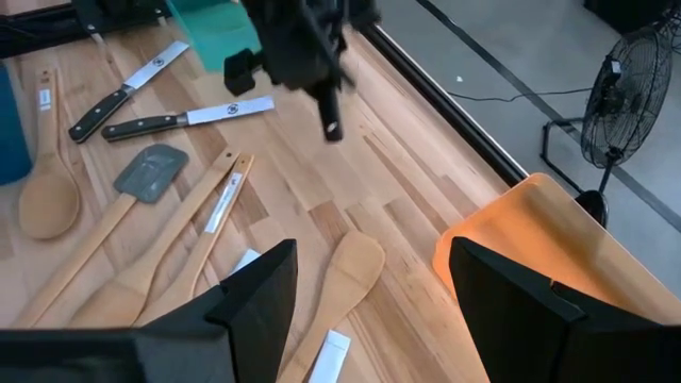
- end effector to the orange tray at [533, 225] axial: 32 centimeters
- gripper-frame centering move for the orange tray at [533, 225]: right by 24 centimeters and down by 15 centimeters
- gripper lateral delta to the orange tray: right by 24 centimeters
